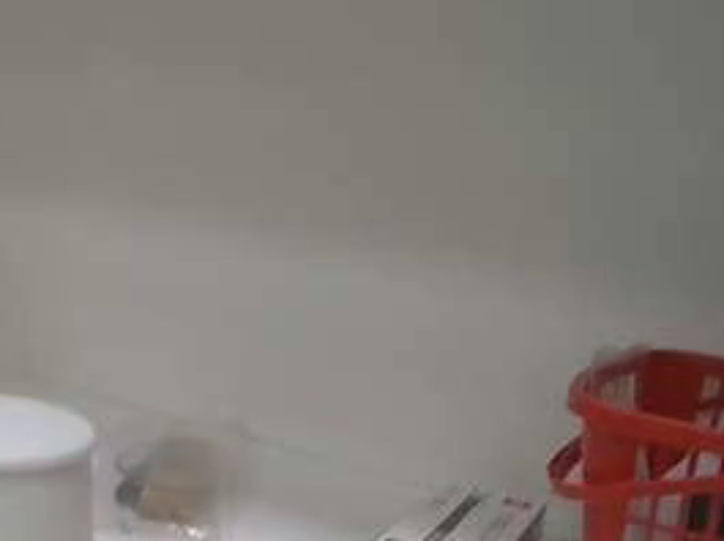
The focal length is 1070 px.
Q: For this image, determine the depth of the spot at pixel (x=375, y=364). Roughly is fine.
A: approximately 0.68 meters
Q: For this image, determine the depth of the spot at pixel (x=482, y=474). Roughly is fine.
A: approximately 0.66 meters
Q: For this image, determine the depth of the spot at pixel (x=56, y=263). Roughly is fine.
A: approximately 0.79 meters
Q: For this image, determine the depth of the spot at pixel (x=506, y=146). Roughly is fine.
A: approximately 0.64 meters
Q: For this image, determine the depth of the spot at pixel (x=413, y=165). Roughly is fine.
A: approximately 0.67 meters
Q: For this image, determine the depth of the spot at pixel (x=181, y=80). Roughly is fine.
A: approximately 0.73 meters
